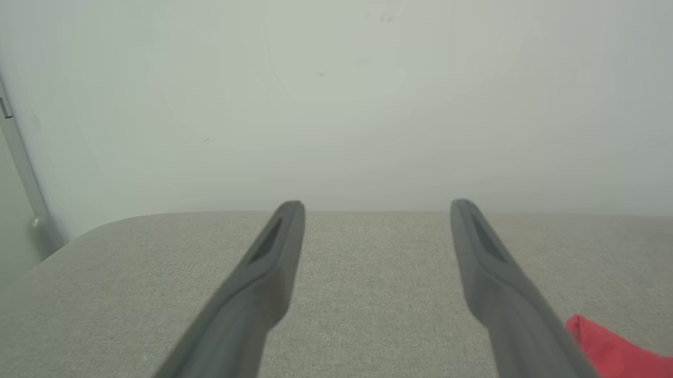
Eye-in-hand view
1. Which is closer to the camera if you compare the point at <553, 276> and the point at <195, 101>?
The nearer one is the point at <553, 276>.
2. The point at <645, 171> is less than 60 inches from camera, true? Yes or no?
yes
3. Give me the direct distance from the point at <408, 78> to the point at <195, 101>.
~14.3 inches
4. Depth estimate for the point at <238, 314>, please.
2.9 inches.
